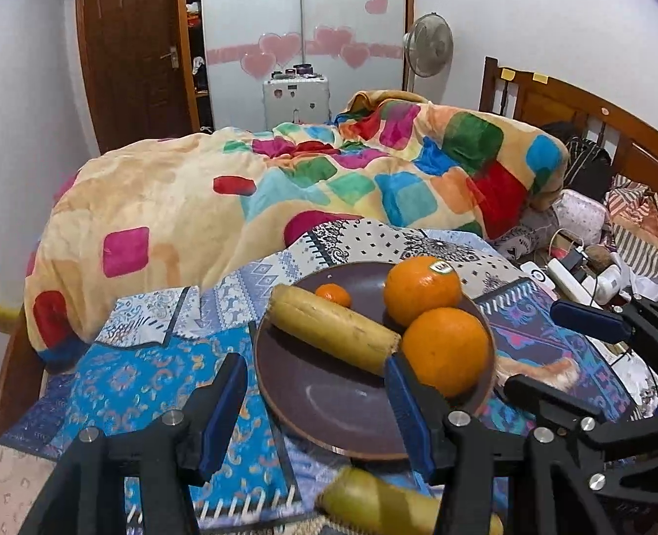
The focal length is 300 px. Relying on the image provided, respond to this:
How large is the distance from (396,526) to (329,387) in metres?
0.115

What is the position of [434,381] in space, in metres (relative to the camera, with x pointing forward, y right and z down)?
(0.175, 0.068, 0.072)

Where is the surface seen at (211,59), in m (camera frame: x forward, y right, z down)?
(1.412, -0.692, -1.270)

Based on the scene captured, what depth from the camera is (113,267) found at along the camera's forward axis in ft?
1.269

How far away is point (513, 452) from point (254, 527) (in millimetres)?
163

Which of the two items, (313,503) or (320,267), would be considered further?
(320,267)

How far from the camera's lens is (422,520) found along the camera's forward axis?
0.364 feet

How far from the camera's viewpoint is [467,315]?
187 mm

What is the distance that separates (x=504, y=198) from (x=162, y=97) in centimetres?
239.6

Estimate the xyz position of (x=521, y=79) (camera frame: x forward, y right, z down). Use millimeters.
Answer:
(1038, 943, -928)

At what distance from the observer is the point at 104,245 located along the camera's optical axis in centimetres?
40.0

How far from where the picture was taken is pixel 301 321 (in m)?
0.219

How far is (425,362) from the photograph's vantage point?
0.180 meters

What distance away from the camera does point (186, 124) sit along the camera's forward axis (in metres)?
2.014

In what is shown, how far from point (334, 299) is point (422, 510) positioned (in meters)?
0.174

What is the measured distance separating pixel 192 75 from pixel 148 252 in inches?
63.70

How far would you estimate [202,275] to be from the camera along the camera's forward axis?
0.401 m

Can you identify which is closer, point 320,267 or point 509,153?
point 320,267

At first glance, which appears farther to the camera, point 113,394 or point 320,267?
point 320,267

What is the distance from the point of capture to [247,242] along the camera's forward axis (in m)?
0.409

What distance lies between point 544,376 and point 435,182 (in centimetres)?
45.7

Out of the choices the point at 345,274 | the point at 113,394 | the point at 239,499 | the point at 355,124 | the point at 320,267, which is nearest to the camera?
the point at 239,499

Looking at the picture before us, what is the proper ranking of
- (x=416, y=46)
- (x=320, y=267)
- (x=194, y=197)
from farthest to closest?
(x=416, y=46), (x=194, y=197), (x=320, y=267)
